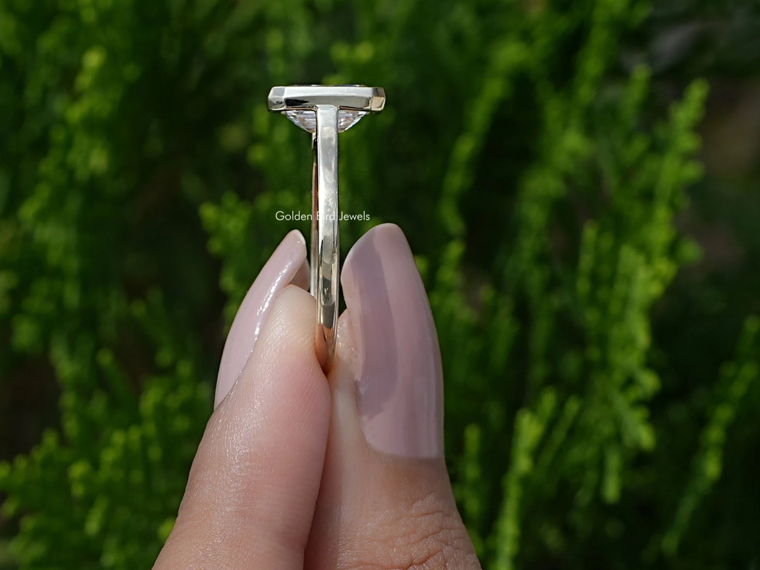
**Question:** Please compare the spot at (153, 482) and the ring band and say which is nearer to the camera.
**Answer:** ring band

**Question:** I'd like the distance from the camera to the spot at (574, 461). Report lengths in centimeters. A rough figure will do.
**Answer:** 13

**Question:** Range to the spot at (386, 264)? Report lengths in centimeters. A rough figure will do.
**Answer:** 11

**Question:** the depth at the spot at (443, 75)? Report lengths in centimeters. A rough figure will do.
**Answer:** 14

